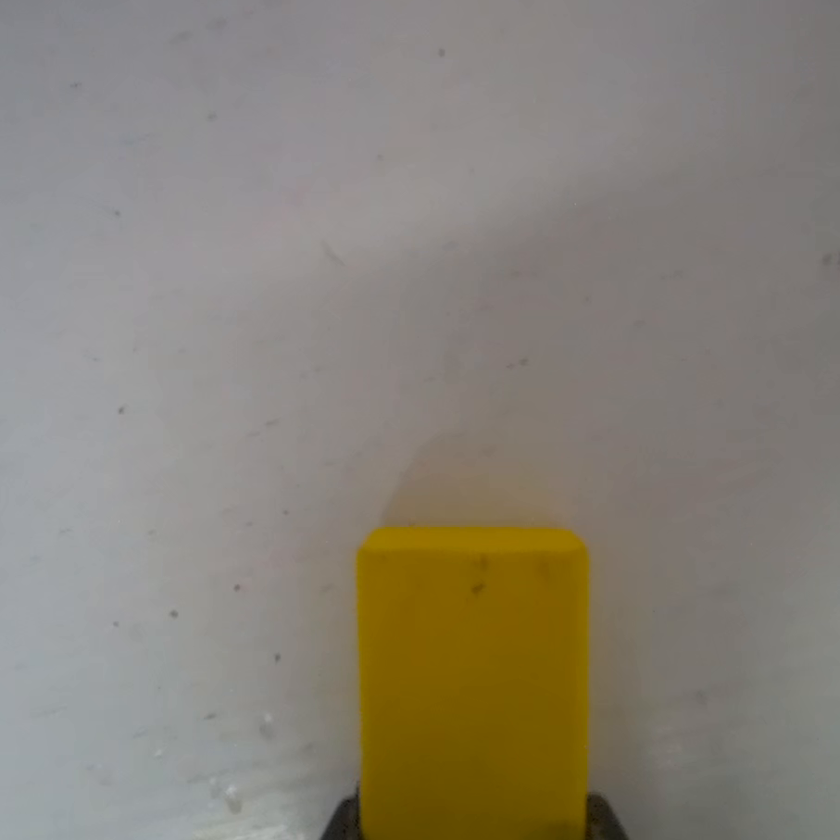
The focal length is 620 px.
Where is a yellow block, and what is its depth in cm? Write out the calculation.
Pixel: (474, 598)
Edges: (360, 782), (586, 782)
Apparent size = 586 - 360 = 226 px
Physical size ~ 2.9 cm
Distance = focal length * physical size / apparent size = 620 * 2.9 / 226 = 8.0 cm
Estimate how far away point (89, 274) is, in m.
0.086
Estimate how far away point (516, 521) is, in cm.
9.1
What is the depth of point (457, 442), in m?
0.089
